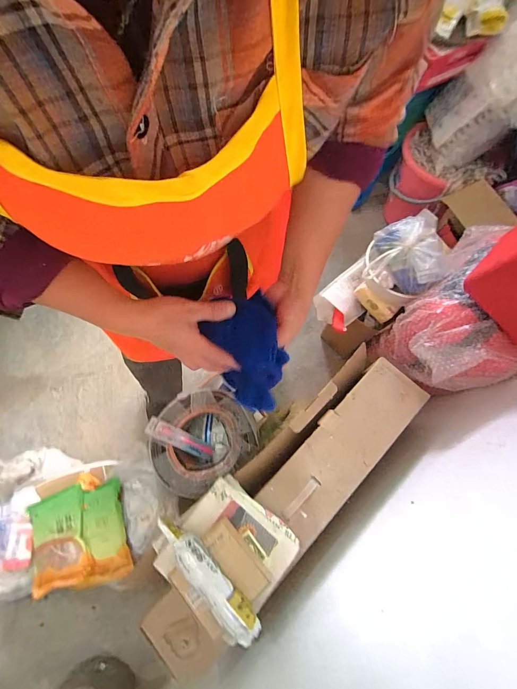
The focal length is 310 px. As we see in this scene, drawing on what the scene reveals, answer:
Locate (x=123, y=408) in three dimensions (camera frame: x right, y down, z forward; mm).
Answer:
(-480, 227, 1094)

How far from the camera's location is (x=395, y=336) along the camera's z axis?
0.817 metres

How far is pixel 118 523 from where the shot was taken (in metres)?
0.726

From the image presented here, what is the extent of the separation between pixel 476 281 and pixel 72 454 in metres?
1.252

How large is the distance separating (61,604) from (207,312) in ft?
3.713

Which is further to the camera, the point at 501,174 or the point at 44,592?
the point at 501,174

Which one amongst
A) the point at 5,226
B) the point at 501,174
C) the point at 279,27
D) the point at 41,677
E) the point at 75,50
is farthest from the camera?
the point at 501,174

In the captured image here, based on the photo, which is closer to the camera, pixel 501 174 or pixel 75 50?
pixel 75 50

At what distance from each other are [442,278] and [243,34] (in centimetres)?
80.8

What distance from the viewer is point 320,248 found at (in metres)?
0.387

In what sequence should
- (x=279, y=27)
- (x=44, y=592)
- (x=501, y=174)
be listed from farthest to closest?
1. (x=501, y=174)
2. (x=44, y=592)
3. (x=279, y=27)

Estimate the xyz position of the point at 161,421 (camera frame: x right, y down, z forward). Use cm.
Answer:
(-24.3, 19.3, 77.0)

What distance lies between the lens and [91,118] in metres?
0.159

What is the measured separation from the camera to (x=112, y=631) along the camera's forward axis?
0.907 m

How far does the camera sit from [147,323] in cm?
34.0

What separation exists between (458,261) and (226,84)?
35.17 inches

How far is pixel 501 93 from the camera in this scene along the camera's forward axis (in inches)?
37.07

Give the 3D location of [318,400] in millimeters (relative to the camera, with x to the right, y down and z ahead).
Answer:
(149, 139, 764)

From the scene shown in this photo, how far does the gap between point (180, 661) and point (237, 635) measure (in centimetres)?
15.1

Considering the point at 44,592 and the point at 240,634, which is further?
the point at 44,592

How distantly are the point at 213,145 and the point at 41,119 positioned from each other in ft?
0.301

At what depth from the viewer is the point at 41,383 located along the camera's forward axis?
112.3 centimetres

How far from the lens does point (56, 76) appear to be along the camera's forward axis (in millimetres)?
142
